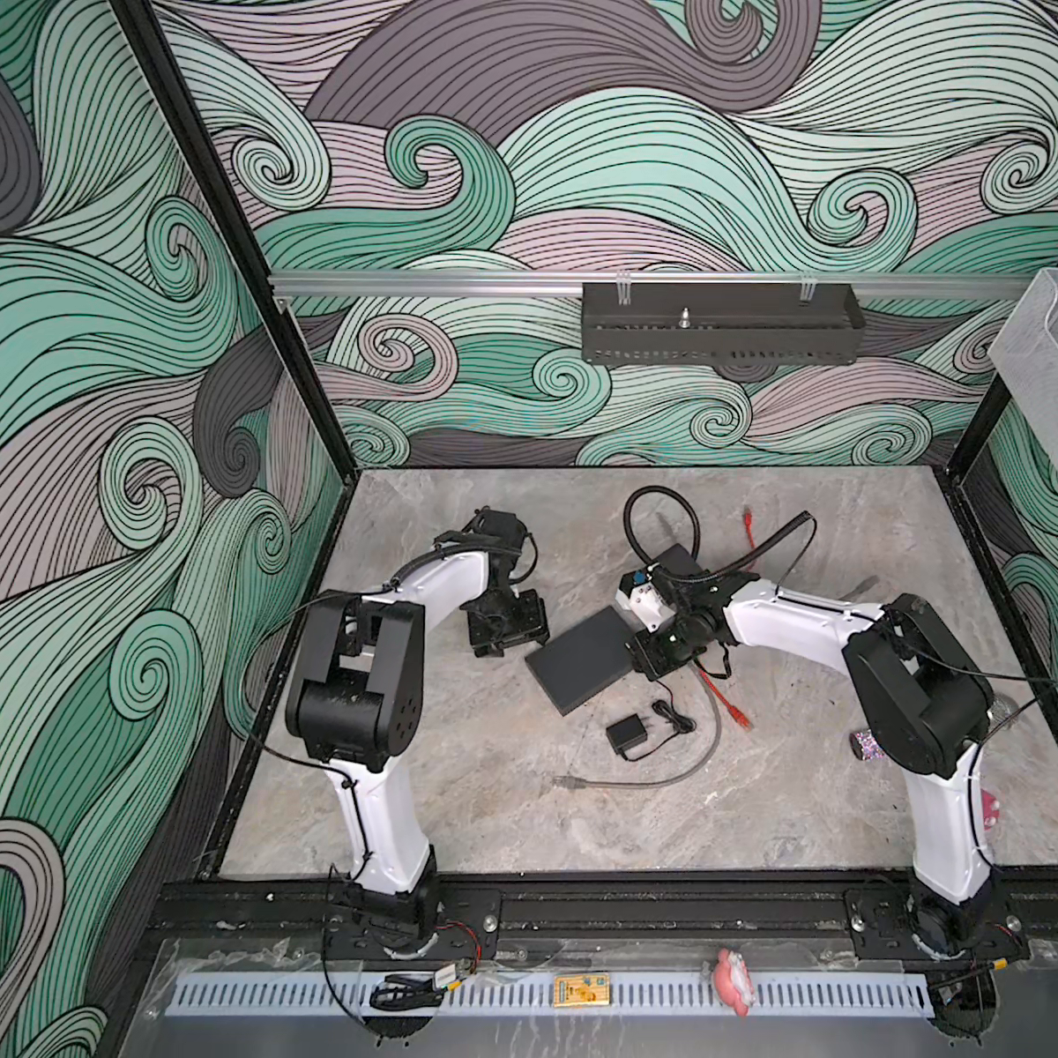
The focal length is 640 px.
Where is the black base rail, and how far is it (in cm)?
(479, 918), 74.7 cm
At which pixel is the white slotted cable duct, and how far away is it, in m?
(192, 994), 0.708 m
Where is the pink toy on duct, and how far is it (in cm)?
(734, 981), 66.9 cm
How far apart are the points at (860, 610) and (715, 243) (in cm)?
62.5
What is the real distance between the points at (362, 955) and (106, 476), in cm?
60.6
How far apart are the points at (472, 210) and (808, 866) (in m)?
0.991
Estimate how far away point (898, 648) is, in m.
0.583
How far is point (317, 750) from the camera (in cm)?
53.0
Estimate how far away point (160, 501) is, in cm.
78.2
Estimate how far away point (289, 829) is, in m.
0.820
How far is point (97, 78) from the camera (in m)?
0.693
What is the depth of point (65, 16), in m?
0.653
